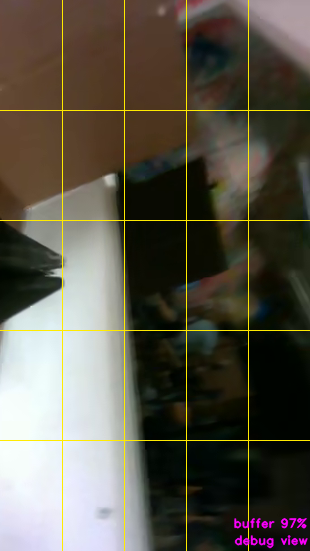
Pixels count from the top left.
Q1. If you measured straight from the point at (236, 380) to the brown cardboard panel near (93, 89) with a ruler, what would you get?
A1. Around 266 cm.

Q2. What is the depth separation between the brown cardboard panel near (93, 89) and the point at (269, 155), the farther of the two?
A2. Around 177 cm.

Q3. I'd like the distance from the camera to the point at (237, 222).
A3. Around 318 cm.

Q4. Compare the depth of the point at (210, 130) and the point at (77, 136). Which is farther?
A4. The point at (210, 130).

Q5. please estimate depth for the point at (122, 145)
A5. Around 104 cm.

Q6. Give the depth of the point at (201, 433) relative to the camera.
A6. Around 227 cm.

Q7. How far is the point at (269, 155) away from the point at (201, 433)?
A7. Around 248 cm.

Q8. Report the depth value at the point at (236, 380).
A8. Around 279 cm.

